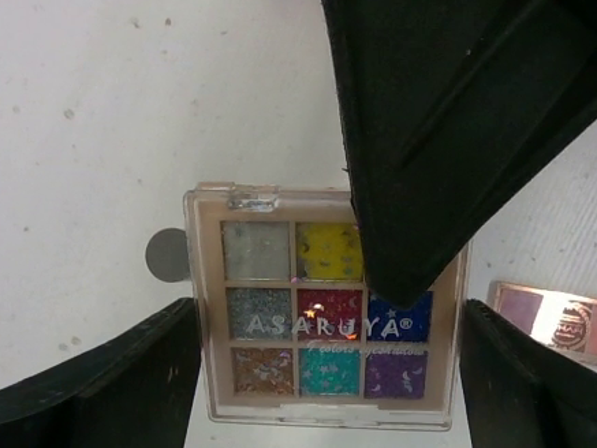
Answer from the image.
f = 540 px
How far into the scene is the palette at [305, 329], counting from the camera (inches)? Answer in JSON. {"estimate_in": 5.8}
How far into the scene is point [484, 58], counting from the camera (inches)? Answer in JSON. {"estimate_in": 4.2}
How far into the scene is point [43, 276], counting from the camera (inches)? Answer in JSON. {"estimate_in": 17.2}
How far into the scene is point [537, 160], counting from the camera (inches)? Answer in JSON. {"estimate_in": 4.4}
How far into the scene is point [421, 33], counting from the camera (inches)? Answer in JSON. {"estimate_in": 4.2}
